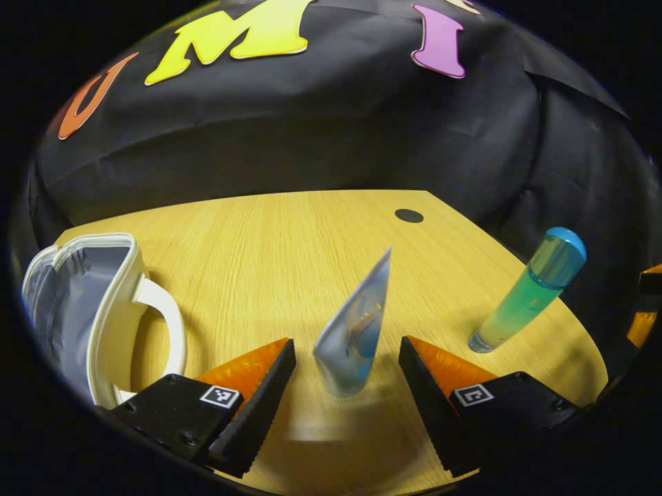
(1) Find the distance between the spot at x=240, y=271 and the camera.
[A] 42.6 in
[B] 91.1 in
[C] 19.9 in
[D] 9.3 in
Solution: D
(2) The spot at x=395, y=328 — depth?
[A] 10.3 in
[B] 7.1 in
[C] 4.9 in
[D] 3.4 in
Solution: B
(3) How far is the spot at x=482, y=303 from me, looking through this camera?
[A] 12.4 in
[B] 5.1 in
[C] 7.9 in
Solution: C
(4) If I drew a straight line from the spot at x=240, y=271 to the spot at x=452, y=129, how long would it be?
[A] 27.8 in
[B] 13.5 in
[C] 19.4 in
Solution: C
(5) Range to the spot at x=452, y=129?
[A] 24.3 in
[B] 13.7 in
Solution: B
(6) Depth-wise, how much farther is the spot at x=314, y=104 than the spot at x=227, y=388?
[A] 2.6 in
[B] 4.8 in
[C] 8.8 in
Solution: C
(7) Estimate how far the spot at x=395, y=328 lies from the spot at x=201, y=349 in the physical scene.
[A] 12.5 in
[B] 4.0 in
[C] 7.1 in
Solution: C
